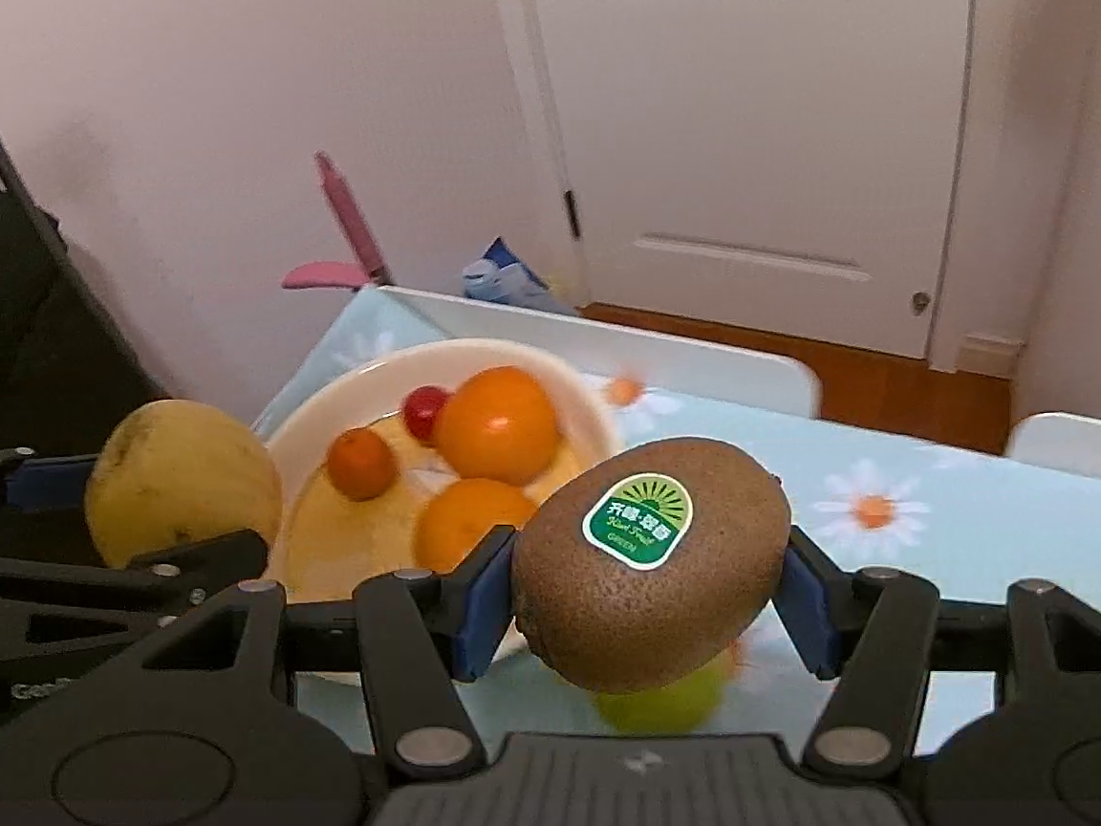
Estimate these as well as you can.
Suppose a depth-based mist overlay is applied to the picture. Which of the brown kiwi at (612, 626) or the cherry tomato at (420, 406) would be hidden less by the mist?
The brown kiwi.
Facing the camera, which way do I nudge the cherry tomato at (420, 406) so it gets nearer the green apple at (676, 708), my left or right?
Left.
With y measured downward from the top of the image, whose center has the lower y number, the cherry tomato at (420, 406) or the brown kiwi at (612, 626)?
The cherry tomato.
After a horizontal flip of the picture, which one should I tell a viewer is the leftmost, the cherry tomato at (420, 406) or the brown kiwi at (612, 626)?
The brown kiwi.
